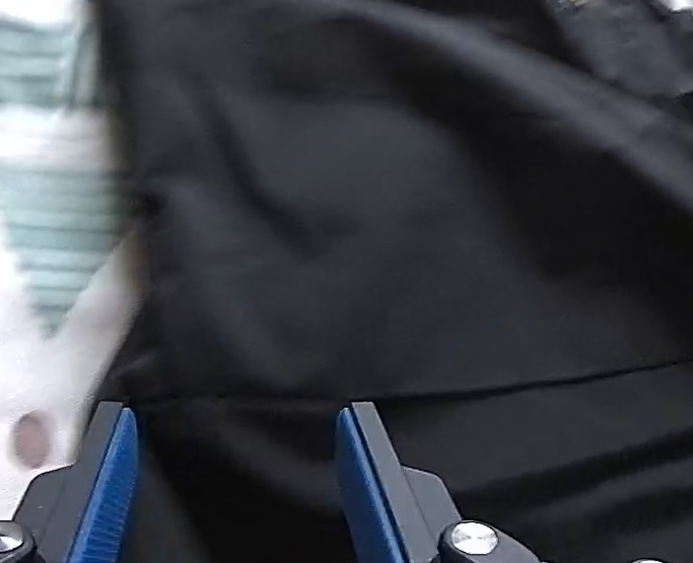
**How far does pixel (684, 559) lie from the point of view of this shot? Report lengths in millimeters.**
202 mm.

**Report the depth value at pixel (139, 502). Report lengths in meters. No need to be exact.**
0.15 m.

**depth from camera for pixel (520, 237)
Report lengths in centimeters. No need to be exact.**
24 cm.

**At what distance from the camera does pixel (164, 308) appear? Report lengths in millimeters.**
172 mm.

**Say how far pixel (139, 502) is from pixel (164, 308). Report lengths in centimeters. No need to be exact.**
6 cm.

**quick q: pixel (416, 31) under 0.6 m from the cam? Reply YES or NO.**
YES.

